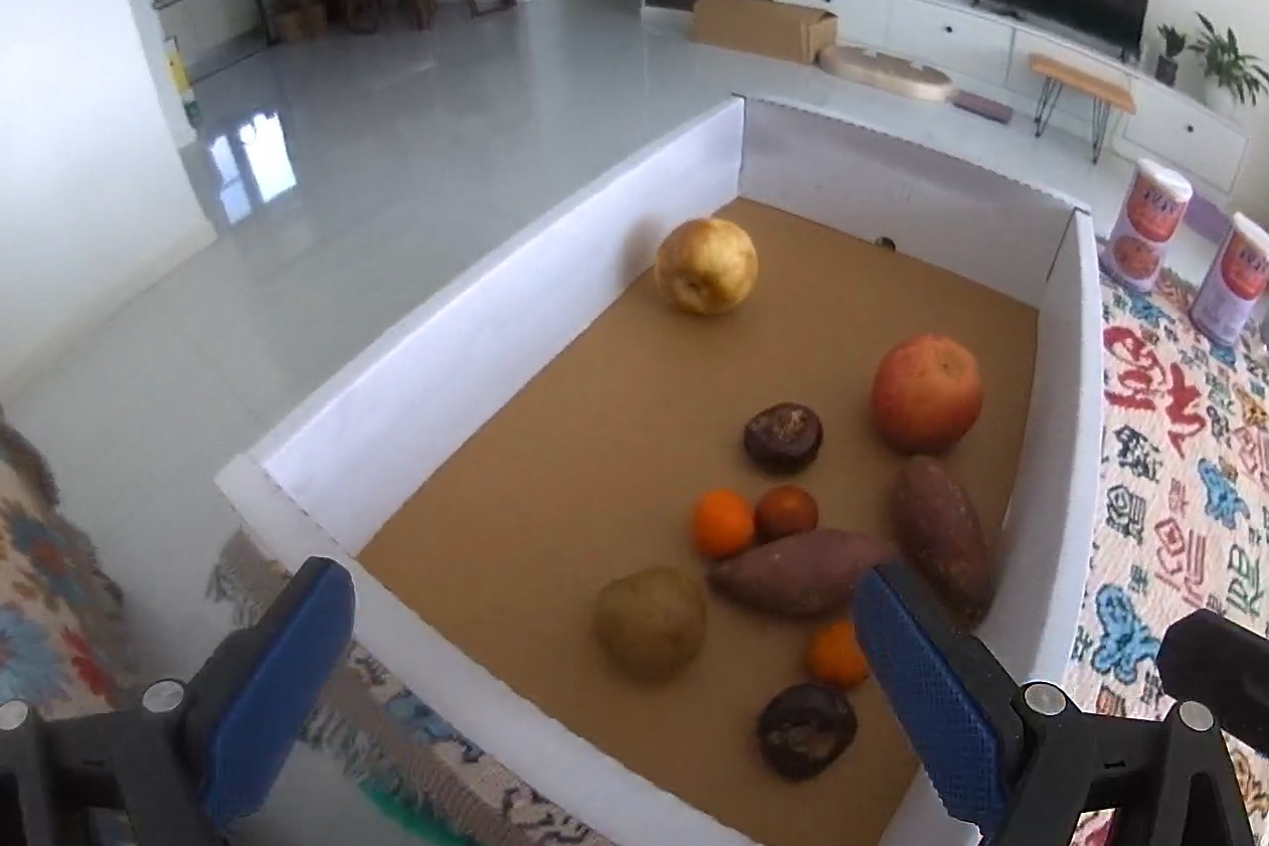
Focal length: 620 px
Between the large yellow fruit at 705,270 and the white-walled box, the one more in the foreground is the white-walled box.
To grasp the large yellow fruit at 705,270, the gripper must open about 0.068 m.
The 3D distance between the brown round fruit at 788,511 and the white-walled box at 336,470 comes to 0.212 m.
